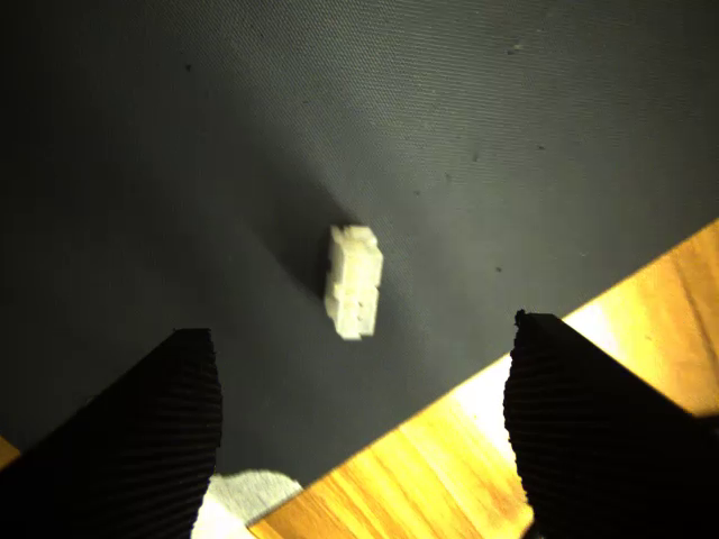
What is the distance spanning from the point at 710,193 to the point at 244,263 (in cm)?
13.3

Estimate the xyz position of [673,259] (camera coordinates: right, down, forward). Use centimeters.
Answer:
(9.3, -0.3, 20.4)

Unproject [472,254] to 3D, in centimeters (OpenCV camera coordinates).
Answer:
(3.1, -0.4, 18.8)

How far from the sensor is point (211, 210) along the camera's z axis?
17.3 cm

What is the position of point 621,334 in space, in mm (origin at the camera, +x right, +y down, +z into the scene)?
(81, 20, 212)

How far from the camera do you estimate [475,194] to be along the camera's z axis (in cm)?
18.1

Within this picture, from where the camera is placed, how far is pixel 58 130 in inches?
6.34

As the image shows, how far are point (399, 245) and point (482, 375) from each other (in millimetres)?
53

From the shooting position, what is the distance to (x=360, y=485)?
0.709 ft

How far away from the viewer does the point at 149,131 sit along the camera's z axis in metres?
0.163

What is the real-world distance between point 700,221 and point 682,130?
30 millimetres

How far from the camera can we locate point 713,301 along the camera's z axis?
21.2cm

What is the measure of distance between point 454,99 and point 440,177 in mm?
20

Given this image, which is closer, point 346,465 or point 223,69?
point 223,69

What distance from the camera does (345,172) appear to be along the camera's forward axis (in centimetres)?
17.3

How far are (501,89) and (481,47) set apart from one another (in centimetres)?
1.2

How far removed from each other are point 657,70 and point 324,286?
4.11 inches

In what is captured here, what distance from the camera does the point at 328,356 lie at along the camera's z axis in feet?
0.633

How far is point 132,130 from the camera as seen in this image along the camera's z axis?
6.40 inches
